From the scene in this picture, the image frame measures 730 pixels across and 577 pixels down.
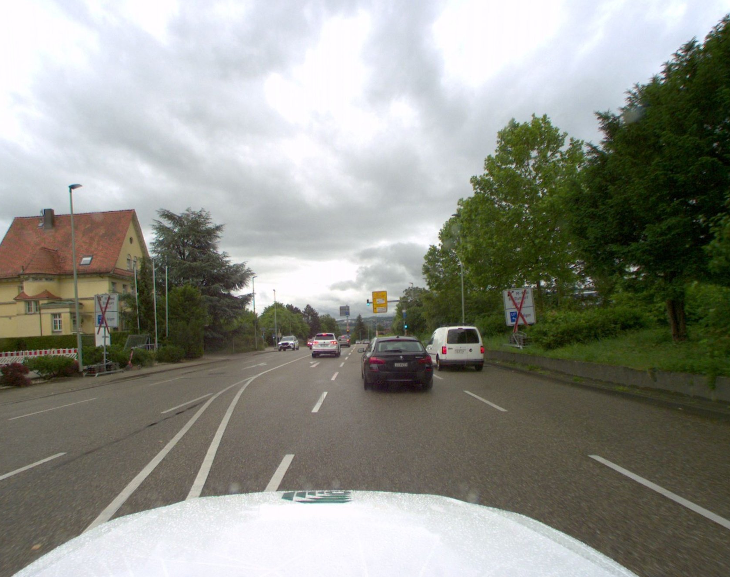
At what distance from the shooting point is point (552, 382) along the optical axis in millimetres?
13143

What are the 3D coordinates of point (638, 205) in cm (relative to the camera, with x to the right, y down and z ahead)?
(635, -185, 1119)

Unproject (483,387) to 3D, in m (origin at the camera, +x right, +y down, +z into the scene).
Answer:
(3.20, 2.75, 12.07)

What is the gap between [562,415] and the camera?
783cm

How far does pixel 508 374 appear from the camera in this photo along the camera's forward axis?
1574cm

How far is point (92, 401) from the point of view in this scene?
34.2ft

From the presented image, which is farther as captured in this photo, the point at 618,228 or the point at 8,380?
the point at 8,380

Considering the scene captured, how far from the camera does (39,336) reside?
31.2 m

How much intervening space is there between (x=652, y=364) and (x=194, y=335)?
89.8ft

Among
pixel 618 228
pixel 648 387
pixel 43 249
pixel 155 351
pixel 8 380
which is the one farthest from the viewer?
pixel 43 249

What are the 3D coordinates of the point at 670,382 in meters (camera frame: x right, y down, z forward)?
(6.45, 2.05, 9.85)

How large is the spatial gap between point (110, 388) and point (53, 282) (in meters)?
35.6

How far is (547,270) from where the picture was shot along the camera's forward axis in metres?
20.3

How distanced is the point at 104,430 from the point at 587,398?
9957 millimetres

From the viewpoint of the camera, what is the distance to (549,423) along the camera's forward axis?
7119 mm

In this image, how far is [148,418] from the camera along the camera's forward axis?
24.6 ft

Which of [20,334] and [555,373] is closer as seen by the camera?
[555,373]

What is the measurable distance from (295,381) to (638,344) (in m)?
10.6

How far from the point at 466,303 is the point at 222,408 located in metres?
23.4

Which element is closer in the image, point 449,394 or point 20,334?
point 449,394

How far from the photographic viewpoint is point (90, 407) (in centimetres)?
918

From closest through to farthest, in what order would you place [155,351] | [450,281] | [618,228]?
1. [618,228]
2. [155,351]
3. [450,281]

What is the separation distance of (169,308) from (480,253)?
22730 millimetres
